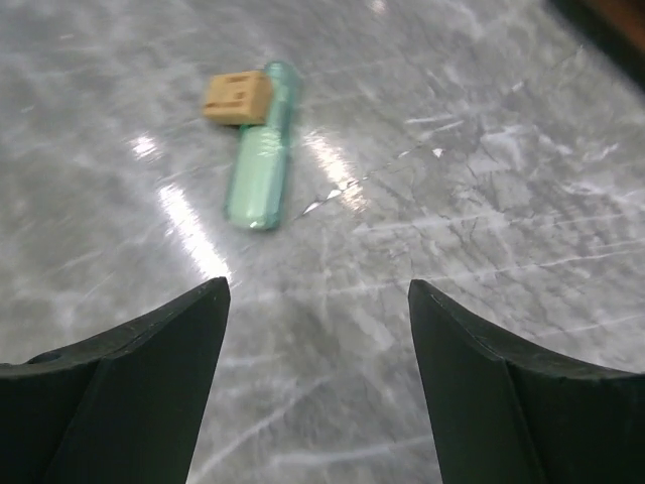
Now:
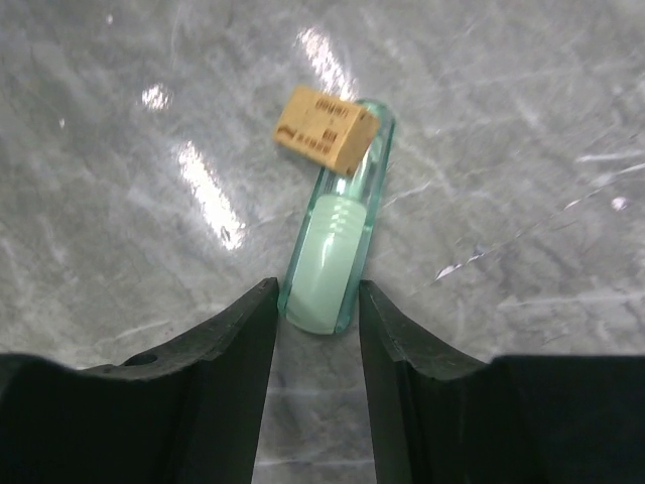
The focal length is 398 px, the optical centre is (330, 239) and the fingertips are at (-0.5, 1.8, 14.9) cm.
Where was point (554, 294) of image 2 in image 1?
[395, 221]
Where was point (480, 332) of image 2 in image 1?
[340, 252]
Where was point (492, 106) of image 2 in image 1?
[340, 87]
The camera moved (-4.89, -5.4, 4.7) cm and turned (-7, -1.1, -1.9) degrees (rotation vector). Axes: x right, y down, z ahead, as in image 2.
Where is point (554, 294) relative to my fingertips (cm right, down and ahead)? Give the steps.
Match in image 1: (395, 221)
Lens distortion: small
Corrected for the turn = (395, 221) rotated by (7, 1.1, 1.9) degrees = (405, 174)
Disparity in x = 405 - 554 = -149 px
Pixels from centre = 405 - 330 = 75 px
Depth = (focal length * move right - pixels from centre * move ahead) / disparity = (398 * (-4.89) - 75 * 4.7) / (-149) = (-1946.22 - 352.5) / (-149) = -2298.72 / (-149) = 15.4 cm
Right of the camera ≈ 8.8 cm
Down from the camera ≈ 2.2 cm
Offset = (right, down, depth) - fingertips = (8.8, 2.2, 15.4) - (-0.5, 1.8, 14.9) = (9.3, 0.4, 0.5) cm
Between the fingers? no
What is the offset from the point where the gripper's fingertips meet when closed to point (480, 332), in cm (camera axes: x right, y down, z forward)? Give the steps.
Match in image 1: (340, 252)
Lens distortion: small
Corrected for the turn = (340, 252) rotated by (7, 1.1, 1.9) degrees = (348, 204)
Disparity in x = 348 - 480 = -132 px
Pixels from centre = 348 - 330 = 18 px
Depth = (focal length * move right - pixels from centre * move ahead) / disparity = (398 * (-4.89) - 18 * 4.7) / (-132) = (-1946.22 - 84.6) / (-132) = -2030.82 / (-132) = 15.4 cm
Right of the camera = (x - centre x) * depth / focal length = (480 - 330) * 15.4 / 398 = 5.8 cm
Down from the camera = (y - centre y) * depth / focal length = (332 - 239) * 15.4 / 398 = 3.6 cm
Offset = (right, down, depth) - fingertips = (5.8, 3.6, 15.4) - (-0.5, 1.8, 14.9) = (6.3, 1.8, 0.5) cm
Between the fingers? no
